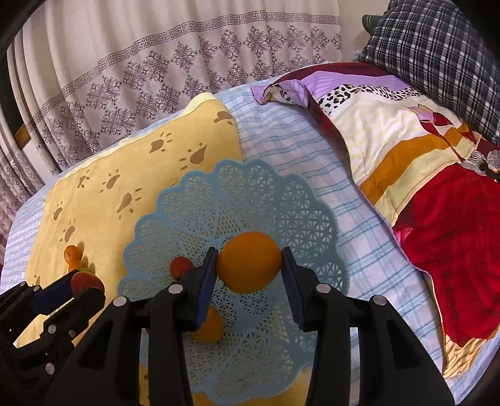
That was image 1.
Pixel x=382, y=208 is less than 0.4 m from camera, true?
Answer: Yes
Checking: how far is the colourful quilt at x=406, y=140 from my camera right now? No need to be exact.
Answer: 0.17 m
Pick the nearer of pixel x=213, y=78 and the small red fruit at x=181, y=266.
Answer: The small red fruit at x=181, y=266
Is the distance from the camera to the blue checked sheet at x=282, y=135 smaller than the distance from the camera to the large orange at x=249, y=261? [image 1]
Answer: No
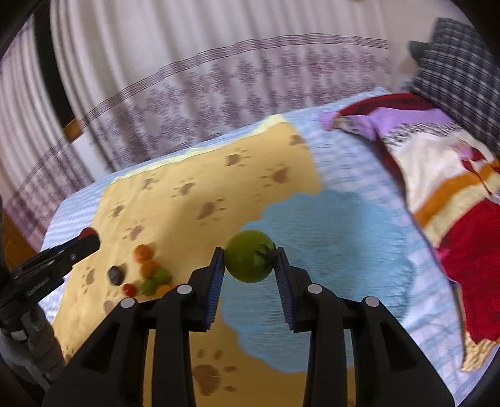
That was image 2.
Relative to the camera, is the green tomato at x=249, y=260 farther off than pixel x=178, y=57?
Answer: No
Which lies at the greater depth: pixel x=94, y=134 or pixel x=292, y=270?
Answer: Pixel x=94, y=134
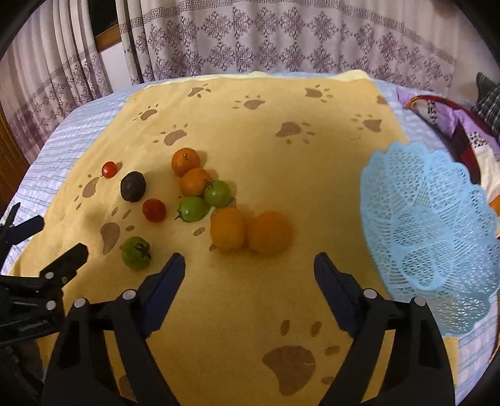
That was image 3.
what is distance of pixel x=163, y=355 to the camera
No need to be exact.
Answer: 0.12 m
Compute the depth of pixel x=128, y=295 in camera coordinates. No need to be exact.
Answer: 0.07 m
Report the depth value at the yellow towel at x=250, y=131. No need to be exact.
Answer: 0.28 m
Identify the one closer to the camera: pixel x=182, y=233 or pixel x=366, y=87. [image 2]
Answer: Pixel x=182, y=233
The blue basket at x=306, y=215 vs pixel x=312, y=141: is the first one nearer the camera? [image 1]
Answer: Yes
